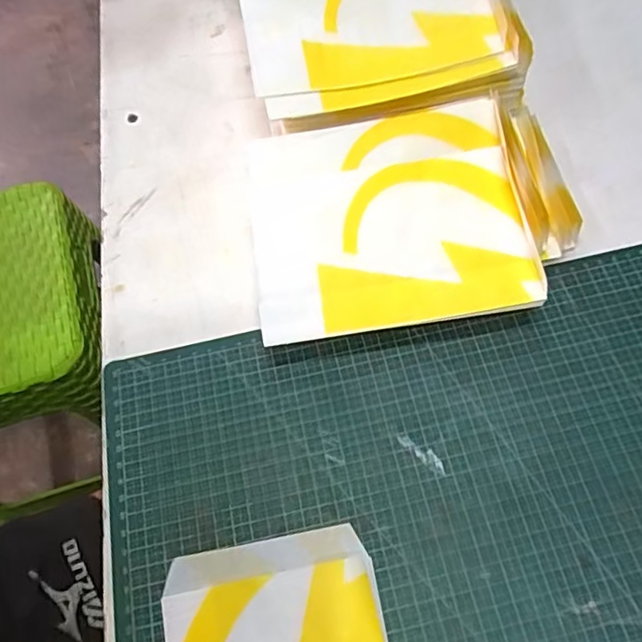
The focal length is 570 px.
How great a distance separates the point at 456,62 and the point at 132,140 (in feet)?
0.860

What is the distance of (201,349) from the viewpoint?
14.84 inches

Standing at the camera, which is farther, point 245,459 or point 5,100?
point 5,100

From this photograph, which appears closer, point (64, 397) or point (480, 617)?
point (480, 617)

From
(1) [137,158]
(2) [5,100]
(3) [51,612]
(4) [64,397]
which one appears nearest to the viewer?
(3) [51,612]

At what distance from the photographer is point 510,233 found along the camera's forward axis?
0.367 m

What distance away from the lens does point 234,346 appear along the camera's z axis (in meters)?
0.376

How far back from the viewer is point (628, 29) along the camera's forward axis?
496 mm

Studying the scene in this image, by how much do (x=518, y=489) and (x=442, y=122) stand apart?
244 mm

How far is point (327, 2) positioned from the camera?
0.427 meters

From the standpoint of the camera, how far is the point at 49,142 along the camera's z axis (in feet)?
4.469

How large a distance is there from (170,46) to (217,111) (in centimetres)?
9.8

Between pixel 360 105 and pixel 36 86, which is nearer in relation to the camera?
pixel 360 105

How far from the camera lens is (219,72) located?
1.631 ft

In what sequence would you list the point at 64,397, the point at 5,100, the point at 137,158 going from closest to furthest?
the point at 137,158 → the point at 64,397 → the point at 5,100

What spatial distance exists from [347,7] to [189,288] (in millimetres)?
239

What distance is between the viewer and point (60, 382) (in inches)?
24.35

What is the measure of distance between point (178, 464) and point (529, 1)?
1.580 feet

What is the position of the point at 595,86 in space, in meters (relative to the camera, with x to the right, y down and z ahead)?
(0.223, -0.191, 0.466)

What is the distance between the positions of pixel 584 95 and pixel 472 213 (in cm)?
18.2

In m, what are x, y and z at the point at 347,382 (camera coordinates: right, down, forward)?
(0.017, 0.039, 0.362)

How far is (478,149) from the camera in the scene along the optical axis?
0.387 meters

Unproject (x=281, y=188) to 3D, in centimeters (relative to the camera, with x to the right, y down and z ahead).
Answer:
(-2.7, -9.2, 39.9)
